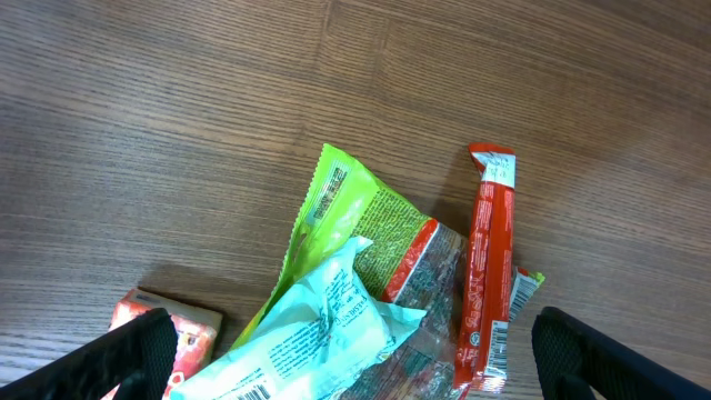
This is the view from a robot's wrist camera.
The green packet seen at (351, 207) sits 12.0 cm from the gripper's fingertips.
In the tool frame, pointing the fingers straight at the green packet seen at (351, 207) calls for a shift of 0.2 cm to the left and 2.4 cm down.
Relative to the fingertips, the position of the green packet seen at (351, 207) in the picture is higher.
